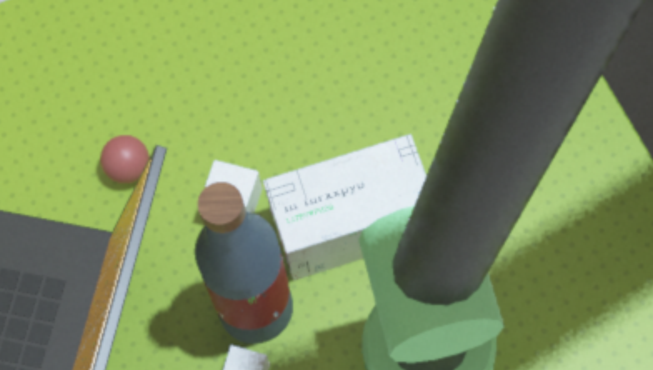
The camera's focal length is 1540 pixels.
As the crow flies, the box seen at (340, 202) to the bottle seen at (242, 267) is 14 cm.
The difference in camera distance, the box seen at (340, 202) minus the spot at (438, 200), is 31 cm.
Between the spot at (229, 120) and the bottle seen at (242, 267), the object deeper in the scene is the spot at (229, 120).
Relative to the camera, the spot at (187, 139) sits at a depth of 128 cm.
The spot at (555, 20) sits 67 cm from the camera.
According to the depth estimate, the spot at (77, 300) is 122 cm from the camera.
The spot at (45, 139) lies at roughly 129 cm from the camera.
